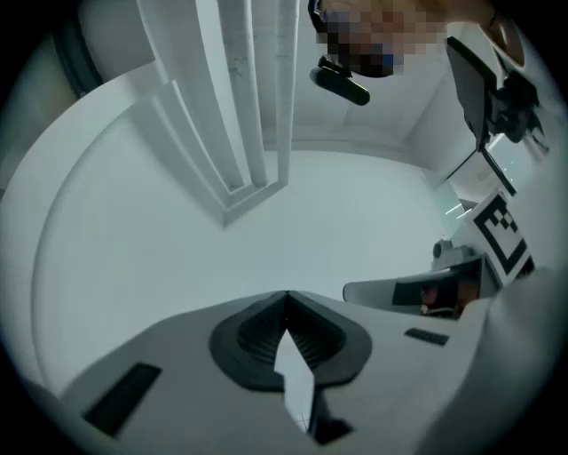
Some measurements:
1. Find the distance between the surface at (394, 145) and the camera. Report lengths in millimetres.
Depth: 1623 mm.
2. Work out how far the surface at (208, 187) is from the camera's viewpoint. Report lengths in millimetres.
I'd estimate 712 mm.
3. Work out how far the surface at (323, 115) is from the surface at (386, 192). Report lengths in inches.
approx 52.8 in
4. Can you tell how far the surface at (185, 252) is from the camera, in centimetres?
The depth is 53.5 cm.
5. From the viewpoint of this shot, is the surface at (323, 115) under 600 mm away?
no
